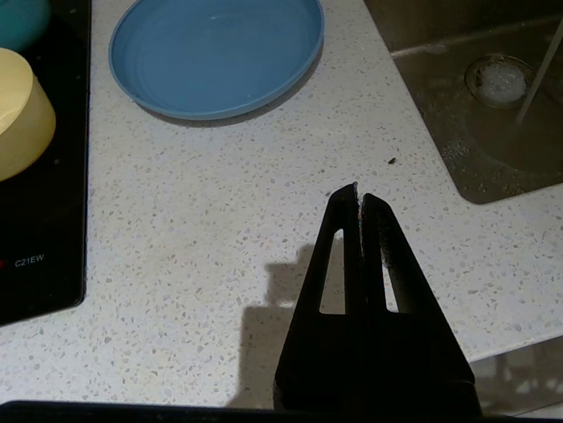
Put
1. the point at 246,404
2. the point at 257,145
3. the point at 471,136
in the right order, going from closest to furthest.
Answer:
the point at 246,404
the point at 257,145
the point at 471,136

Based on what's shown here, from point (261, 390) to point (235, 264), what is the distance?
88mm

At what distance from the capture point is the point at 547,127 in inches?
22.31

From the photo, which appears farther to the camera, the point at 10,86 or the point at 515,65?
the point at 515,65

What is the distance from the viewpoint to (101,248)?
0.31 metres

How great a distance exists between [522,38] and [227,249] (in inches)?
26.50

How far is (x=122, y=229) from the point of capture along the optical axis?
316 millimetres

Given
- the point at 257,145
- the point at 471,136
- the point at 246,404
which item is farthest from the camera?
the point at 471,136

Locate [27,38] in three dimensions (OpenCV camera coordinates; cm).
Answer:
(-25.2, -17.3, 41.2)

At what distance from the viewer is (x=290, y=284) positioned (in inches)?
10.78

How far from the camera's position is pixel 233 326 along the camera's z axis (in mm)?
268

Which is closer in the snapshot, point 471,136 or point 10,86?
point 10,86

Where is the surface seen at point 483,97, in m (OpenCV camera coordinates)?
(0.337, -0.191, 0.613)

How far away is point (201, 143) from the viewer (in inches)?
13.38

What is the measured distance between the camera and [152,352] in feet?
0.89

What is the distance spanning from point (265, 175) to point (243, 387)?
15.7 centimetres

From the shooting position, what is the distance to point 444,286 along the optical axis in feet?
0.83

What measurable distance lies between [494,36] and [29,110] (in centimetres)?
69.9

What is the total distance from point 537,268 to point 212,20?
376 millimetres

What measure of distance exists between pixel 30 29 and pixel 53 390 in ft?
1.13

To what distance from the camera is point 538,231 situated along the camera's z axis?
260mm

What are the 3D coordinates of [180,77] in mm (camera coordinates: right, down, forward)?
(-94, -125, 374)

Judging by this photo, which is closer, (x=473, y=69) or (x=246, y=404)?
(x=246, y=404)
